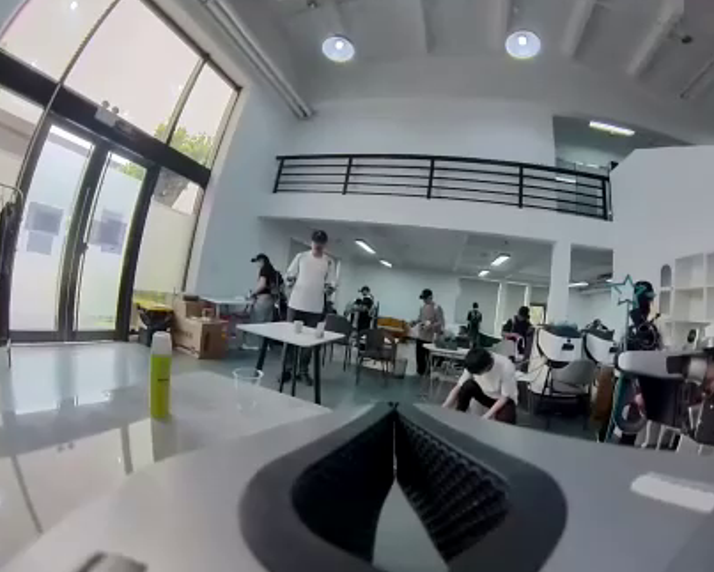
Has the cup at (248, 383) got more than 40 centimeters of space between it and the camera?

Yes.

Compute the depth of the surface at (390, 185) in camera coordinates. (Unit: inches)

Approx. 170.8 inches.

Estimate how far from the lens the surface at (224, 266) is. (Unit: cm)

Approx. 428.8 centimeters.

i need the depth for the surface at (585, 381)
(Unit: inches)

Approx. 85.3 inches.

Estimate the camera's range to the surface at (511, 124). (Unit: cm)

Approx. 381.6 centimeters.

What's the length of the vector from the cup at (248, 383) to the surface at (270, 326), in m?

Approx. 1.486 meters.

